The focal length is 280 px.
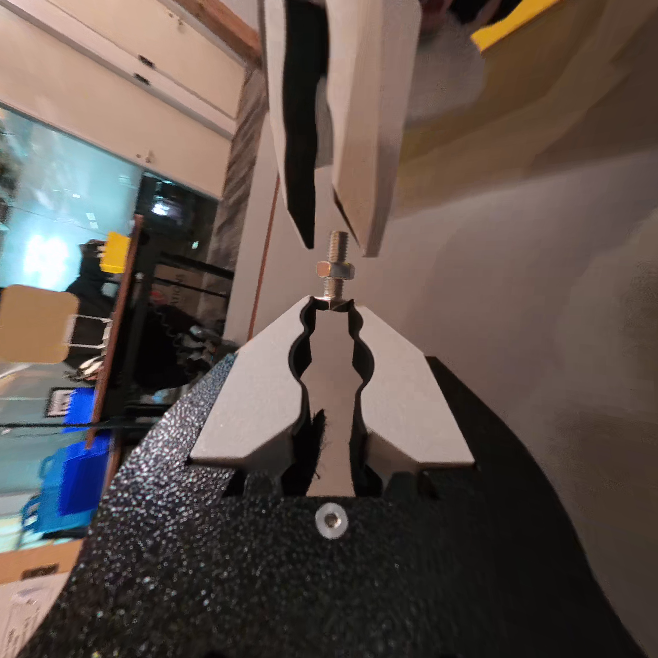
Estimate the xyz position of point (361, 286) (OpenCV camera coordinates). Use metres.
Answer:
(0.037, -0.048, 0.312)

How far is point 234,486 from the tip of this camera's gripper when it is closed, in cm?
10.6

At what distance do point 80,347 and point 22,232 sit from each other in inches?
98.54

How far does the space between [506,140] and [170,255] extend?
205.6 cm

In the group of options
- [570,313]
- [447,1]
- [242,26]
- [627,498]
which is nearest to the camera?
[447,1]

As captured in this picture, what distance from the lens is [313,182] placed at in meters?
0.14

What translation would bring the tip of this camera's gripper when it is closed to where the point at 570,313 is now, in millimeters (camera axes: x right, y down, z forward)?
(143, 6, 11)

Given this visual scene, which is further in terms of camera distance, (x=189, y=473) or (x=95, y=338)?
(x=95, y=338)

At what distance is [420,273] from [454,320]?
0.06 meters

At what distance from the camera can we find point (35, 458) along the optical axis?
2819mm

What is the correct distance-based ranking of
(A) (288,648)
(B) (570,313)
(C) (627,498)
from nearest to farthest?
(A) (288,648)
(C) (627,498)
(B) (570,313)

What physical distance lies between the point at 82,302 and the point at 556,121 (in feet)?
6.11

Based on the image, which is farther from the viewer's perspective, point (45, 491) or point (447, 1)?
point (45, 491)

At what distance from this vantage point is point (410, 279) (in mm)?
259

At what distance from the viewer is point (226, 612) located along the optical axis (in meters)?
0.04

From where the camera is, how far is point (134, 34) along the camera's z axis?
3.26 m

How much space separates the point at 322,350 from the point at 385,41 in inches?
11.63

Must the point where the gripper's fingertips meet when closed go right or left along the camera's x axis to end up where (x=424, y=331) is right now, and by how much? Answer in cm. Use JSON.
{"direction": "right", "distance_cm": 8.2}

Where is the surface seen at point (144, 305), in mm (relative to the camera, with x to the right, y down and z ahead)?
(-994, -126, 1485)

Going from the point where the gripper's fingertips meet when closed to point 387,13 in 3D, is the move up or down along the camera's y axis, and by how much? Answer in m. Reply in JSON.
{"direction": "up", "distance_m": 0.061}

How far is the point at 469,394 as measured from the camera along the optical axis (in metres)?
0.08

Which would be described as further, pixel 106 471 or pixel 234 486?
pixel 106 471

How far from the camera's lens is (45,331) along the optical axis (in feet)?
4.12

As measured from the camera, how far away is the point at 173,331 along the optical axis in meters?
1.58

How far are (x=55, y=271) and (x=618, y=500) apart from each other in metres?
4.12

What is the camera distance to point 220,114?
12.600 feet

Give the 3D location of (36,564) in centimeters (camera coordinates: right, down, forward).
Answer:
(-41.7, 33.6, 39.3)
